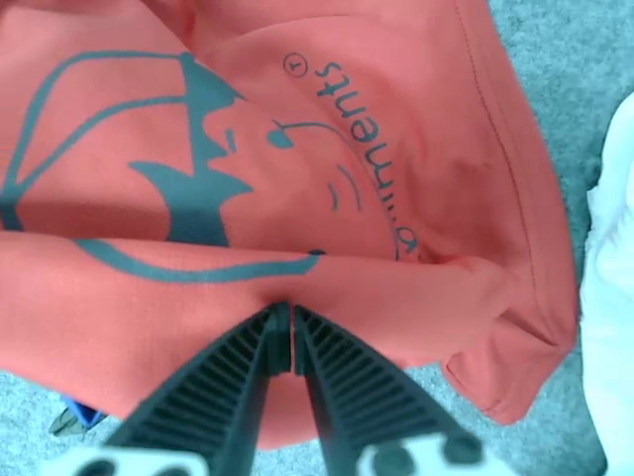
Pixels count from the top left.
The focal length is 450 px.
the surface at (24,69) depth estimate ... 5.8 inches
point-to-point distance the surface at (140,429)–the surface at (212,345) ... 1.0 inches
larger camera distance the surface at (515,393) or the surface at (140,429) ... the surface at (515,393)
